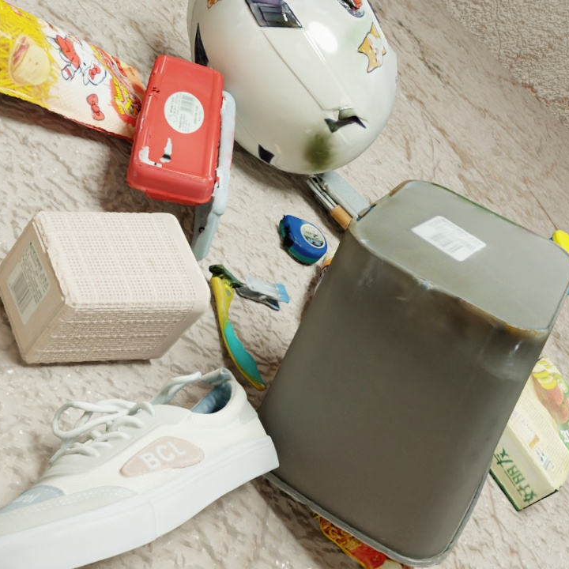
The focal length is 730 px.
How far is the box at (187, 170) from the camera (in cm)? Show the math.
Opposite edges: (223, 79), (193, 253)
Physical span ≈ 17.2 cm
Span in pixels = √((223 - 193)² + (253 - 79)²) = 177 px
Distance from the camera = focal length × physical span / span in pixels = 730 × 17.2 / 177 = 70.9 cm
